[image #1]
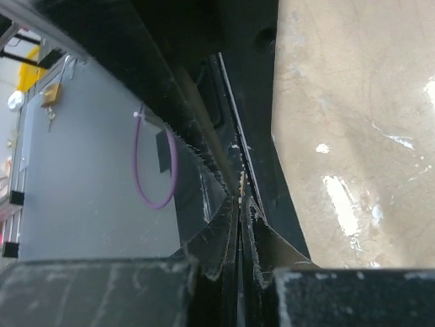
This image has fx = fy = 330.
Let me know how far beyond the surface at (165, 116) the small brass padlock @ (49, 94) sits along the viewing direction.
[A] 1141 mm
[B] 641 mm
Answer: B
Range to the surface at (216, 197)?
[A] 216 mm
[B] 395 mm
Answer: B
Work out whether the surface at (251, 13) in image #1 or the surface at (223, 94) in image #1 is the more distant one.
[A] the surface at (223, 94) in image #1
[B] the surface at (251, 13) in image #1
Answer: A
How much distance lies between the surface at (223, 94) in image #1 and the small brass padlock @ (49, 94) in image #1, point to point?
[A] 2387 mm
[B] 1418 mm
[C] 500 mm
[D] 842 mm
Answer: C
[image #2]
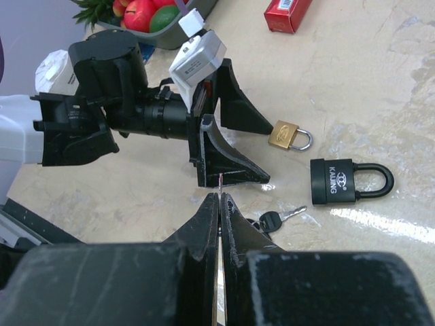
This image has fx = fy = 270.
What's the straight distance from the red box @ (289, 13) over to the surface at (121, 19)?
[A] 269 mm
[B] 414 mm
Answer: B
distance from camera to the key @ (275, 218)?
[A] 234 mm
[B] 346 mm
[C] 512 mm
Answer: B
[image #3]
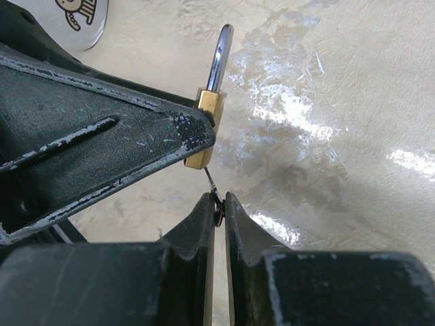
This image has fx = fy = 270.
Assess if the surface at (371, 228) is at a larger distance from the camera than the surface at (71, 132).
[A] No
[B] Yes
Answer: B
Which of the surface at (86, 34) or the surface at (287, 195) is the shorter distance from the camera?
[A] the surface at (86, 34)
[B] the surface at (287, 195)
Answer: B
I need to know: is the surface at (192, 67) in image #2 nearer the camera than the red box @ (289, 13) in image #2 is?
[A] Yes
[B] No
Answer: A
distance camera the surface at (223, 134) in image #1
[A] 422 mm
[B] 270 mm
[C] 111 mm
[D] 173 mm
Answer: A
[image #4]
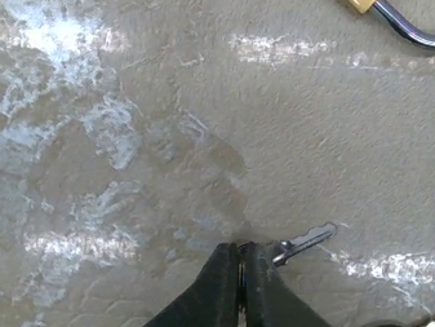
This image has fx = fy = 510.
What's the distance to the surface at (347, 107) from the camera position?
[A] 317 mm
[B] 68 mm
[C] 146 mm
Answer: C
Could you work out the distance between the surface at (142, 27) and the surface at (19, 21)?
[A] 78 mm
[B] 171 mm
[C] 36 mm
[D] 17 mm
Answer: C
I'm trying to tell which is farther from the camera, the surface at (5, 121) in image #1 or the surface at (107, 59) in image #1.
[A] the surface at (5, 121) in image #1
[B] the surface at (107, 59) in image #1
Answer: A
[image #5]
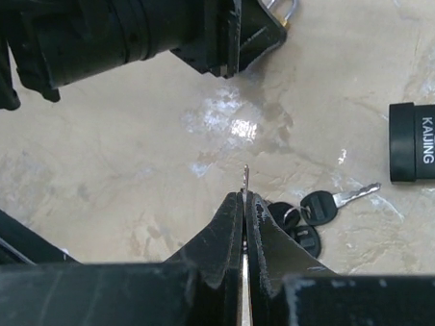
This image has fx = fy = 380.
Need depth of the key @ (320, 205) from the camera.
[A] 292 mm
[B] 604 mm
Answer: A
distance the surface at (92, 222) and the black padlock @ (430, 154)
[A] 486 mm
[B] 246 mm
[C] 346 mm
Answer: C
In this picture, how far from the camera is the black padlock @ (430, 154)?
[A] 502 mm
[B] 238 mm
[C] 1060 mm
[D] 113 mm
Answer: B
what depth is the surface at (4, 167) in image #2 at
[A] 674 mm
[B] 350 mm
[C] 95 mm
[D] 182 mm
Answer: A
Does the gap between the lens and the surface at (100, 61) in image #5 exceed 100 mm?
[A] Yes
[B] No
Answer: A
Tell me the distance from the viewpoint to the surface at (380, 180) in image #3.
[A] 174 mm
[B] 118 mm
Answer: A
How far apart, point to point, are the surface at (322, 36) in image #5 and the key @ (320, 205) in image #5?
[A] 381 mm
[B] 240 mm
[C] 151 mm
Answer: C
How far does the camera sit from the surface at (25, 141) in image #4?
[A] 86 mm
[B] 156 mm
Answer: B
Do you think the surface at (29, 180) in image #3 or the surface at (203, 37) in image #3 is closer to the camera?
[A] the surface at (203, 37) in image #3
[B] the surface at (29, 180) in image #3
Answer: B
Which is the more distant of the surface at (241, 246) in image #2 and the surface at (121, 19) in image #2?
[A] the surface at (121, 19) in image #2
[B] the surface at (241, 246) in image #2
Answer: A
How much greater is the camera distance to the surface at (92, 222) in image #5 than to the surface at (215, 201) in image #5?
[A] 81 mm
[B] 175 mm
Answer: A
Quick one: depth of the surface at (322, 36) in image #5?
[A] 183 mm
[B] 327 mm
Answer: B
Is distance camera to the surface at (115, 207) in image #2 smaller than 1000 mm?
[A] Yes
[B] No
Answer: A
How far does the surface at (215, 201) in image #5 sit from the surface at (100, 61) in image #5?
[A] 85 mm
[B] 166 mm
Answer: B
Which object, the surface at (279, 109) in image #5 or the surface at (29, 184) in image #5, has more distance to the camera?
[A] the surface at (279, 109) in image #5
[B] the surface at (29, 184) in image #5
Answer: B
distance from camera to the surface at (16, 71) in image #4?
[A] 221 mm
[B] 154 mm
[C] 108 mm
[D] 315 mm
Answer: B
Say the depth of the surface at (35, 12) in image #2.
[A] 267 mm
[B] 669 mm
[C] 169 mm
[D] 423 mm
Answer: B
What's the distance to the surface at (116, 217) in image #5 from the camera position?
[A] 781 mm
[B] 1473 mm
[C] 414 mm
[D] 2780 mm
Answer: C
